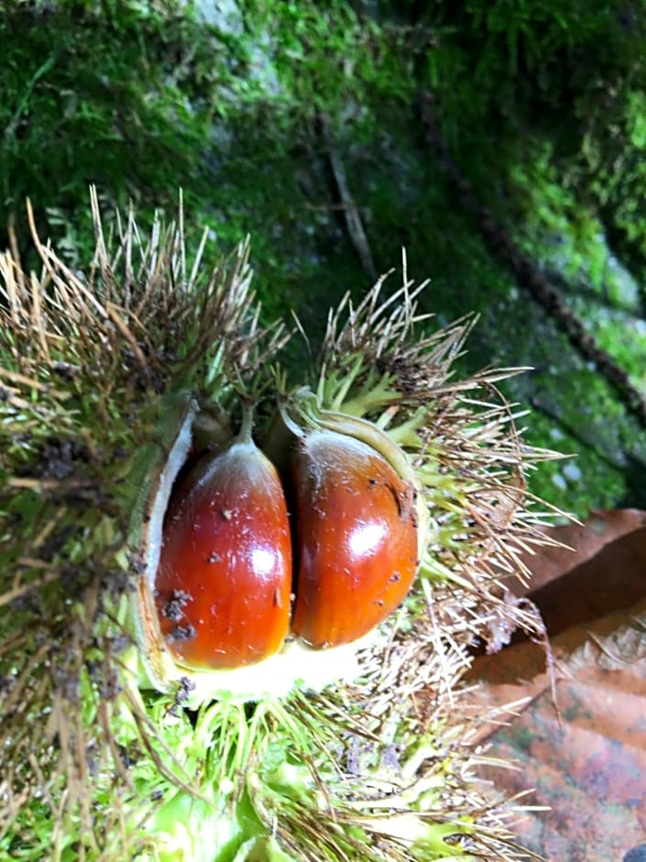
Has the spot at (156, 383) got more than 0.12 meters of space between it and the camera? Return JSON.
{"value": true}
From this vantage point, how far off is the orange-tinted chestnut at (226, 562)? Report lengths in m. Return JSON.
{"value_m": 0.15}
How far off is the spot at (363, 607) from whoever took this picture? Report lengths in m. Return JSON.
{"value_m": 0.16}
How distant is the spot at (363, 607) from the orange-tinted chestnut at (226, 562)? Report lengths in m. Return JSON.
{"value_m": 0.02}
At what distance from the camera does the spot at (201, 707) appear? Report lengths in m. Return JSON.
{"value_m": 0.16}
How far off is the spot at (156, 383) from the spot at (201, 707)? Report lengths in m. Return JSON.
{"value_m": 0.04}
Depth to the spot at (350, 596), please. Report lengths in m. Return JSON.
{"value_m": 0.15}
